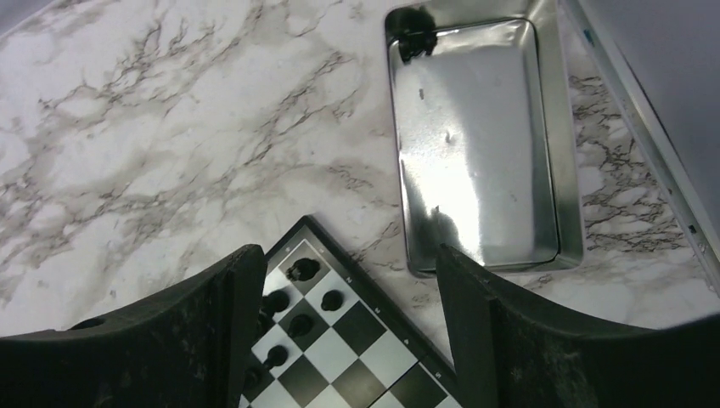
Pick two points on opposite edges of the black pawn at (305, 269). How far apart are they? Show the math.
True size ~ 2.5 cm
Edge pixels: (288, 269), (319, 269)
Apparent size = 319 - 288 = 31 px
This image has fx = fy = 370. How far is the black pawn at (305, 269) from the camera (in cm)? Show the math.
Distance from the camera = focal length * true size / apparent size = 370 * 2.5 / 31 = 29.8 cm
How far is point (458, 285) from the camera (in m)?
0.110
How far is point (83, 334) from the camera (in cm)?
6.1
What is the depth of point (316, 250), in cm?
29.3
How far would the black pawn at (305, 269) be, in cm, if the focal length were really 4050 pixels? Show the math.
Distance from the camera = focal length * true size / apparent size = 4050 * 2.5 / 31 = 326.6 cm
